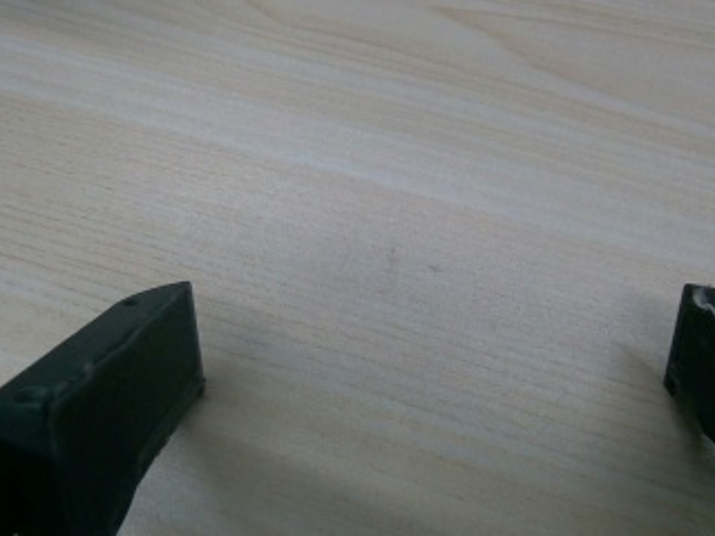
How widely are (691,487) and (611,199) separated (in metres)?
0.064

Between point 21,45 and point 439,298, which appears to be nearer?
point 439,298

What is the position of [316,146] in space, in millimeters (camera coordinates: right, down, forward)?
(-10, -31, 125)

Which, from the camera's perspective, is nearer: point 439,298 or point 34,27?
point 439,298

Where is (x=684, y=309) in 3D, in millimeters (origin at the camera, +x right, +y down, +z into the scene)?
(54, 7, 77)

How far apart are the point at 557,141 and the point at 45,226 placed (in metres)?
0.127

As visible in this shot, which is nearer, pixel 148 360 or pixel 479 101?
pixel 148 360

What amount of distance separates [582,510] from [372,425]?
4.2 centimetres

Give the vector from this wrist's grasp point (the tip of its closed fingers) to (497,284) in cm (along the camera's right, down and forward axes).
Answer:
(1.5, -0.3, -0.5)

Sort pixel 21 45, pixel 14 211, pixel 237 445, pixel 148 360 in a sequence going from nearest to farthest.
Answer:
pixel 148 360 < pixel 237 445 < pixel 14 211 < pixel 21 45

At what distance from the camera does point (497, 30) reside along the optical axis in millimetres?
143

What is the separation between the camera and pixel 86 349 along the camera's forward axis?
0.064 meters

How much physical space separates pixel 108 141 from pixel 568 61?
0.128 meters

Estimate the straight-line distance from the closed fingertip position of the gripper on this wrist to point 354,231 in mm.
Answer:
23

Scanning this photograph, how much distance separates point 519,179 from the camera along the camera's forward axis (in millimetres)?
118

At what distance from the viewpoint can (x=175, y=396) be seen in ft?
0.254

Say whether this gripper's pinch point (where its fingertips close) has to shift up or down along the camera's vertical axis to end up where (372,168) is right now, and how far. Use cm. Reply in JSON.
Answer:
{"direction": "up", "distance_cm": 3.1}

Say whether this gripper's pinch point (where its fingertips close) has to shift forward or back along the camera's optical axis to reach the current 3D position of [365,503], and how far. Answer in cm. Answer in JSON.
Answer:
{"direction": "back", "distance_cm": 2.3}

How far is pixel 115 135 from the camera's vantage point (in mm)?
131

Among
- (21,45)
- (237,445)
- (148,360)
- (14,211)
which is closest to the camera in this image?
(148,360)

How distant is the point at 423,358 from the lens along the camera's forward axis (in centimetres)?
10.0

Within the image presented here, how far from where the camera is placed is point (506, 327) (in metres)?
0.102

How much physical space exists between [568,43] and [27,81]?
156 millimetres

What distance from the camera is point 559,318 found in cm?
10.2

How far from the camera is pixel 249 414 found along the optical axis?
97 mm

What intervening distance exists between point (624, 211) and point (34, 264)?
5.41 inches

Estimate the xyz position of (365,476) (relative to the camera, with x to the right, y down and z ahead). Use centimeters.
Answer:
(0.2, 3.9, 9.1)
